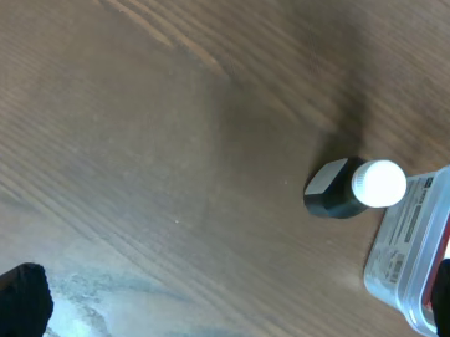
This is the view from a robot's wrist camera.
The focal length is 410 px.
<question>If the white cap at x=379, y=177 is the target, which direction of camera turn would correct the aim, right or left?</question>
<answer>right</answer>
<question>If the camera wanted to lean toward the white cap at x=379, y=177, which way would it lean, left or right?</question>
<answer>right</answer>
